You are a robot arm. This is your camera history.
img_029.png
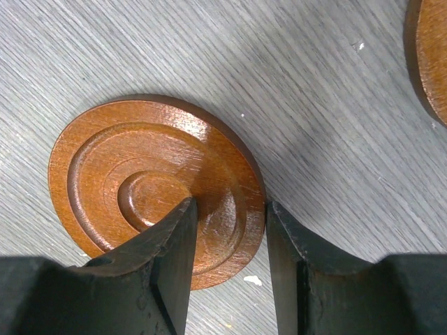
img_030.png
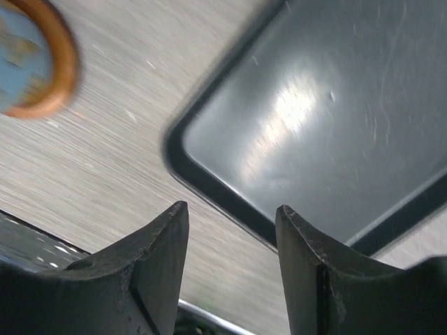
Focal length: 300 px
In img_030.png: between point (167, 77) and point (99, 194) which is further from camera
point (99, 194)
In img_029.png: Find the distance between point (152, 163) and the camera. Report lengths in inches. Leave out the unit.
5.5
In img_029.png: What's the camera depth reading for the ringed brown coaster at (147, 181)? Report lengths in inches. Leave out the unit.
5.9
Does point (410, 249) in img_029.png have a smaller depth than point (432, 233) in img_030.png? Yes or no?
yes
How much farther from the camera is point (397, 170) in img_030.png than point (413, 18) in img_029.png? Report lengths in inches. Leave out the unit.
7.1
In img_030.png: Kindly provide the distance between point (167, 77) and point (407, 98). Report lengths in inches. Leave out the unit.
8.1
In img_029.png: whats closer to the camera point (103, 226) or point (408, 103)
point (408, 103)
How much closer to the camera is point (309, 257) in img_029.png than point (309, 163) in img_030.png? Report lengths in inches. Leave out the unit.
8.1
